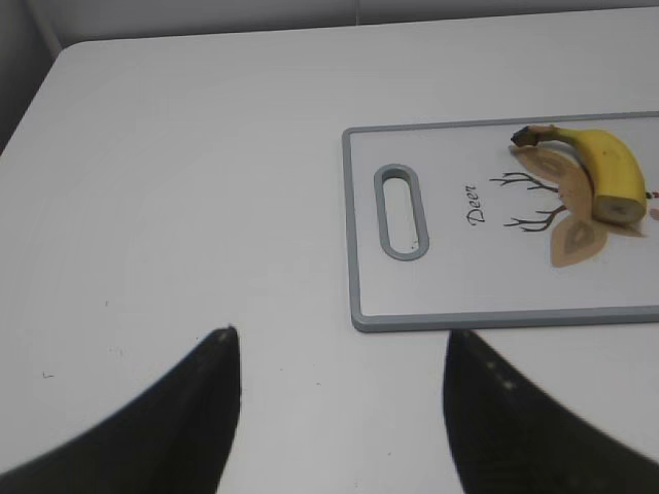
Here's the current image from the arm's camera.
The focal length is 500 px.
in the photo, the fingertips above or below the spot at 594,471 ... above
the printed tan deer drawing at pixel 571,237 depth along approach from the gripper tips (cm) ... 28.4
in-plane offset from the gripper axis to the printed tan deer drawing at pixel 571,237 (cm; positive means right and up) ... [19.0, -7.6]
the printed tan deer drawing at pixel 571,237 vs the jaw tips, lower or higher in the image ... higher
